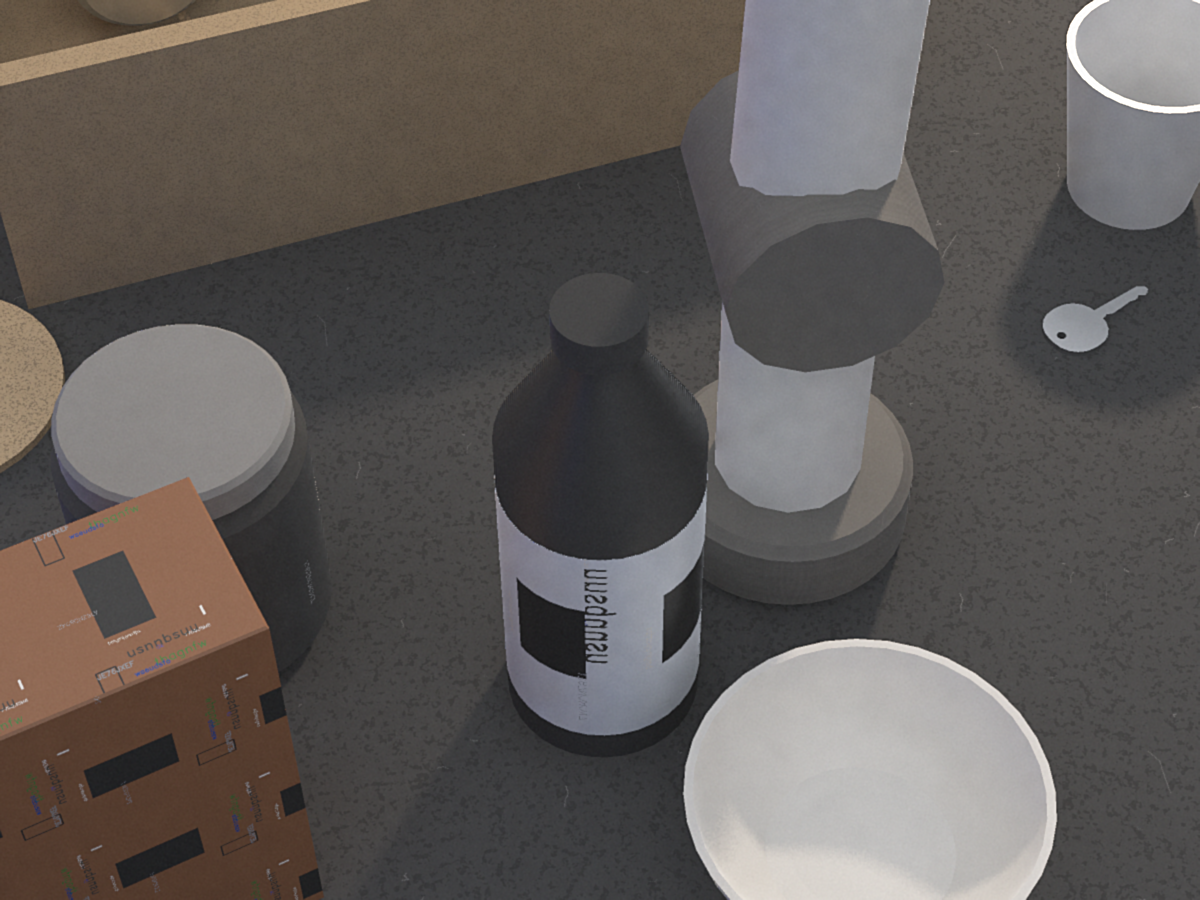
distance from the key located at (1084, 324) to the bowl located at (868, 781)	24.0 cm
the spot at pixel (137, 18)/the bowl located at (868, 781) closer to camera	The bowl located at (868, 781)
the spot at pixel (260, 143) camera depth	95.4 cm
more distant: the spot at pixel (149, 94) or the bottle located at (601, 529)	The spot at pixel (149, 94)
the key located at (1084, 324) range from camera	96.5 cm
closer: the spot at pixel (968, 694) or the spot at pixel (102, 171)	The spot at pixel (968, 694)
